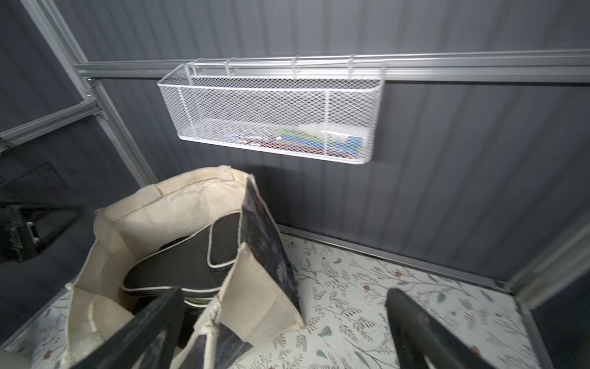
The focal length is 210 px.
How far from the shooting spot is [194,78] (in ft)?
1.460

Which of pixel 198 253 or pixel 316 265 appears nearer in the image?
pixel 198 253

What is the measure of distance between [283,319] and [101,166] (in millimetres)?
752

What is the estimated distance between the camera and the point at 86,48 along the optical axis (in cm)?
57.2

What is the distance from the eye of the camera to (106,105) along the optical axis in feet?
2.169

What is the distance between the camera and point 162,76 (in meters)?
0.513

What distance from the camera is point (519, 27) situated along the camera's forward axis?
0.844 ft

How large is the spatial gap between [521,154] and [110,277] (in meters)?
0.693

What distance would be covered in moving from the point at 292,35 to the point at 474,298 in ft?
2.117

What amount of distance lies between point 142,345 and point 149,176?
3.038 ft

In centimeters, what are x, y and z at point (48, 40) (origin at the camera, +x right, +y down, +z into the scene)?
(-62.6, -34.5, 54.1)

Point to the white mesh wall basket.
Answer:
(255,95)

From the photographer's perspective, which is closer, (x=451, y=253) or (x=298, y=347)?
(x=298, y=347)

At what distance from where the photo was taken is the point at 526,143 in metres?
0.322

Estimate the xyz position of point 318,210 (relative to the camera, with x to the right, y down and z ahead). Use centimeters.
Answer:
(9.0, 7.6, 58.5)

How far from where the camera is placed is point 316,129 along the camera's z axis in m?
0.318

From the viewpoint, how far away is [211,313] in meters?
0.242

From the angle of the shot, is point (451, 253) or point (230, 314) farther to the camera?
point (451, 253)
